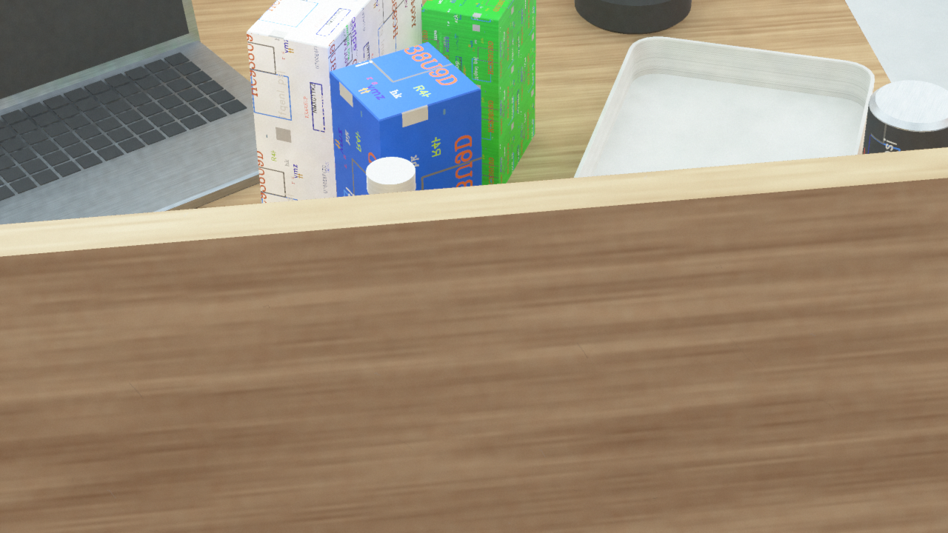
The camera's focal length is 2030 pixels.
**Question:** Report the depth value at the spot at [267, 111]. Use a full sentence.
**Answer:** In this image, the depth of the spot at [267, 111] is roughly 141 cm.

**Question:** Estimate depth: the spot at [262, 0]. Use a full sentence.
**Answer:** The spot at [262, 0] is at a depth of 184 cm.

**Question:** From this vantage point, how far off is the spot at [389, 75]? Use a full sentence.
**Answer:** The spot at [389, 75] lies at roughly 132 cm from the camera.

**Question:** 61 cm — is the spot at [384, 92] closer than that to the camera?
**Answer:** no

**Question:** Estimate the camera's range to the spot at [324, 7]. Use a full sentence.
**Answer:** From the viewpoint of this photo, the spot at [324, 7] is 140 cm away.

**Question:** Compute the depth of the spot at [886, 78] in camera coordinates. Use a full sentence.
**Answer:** The spot at [886, 78] sits 172 cm from the camera.

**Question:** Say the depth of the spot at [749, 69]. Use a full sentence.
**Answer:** In camera coordinates, the spot at [749, 69] has a depth of 170 cm.

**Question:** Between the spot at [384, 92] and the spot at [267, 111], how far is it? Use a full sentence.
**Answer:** The spot at [384, 92] lies at a distance from the spot at [267, 111] of about 14 cm.

